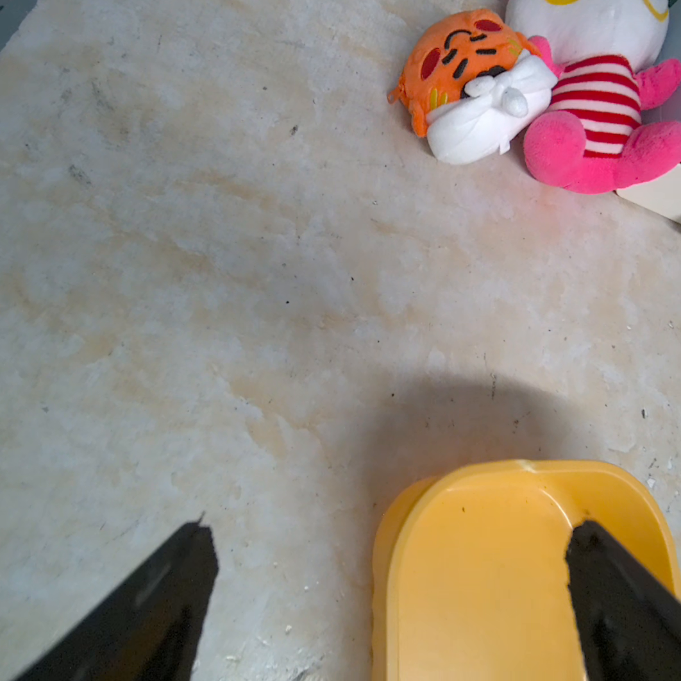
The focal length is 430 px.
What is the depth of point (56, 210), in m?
0.24
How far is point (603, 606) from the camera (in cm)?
7.5
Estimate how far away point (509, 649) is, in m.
0.25
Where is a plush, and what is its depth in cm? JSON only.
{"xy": [476, 83], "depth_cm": 27.5}
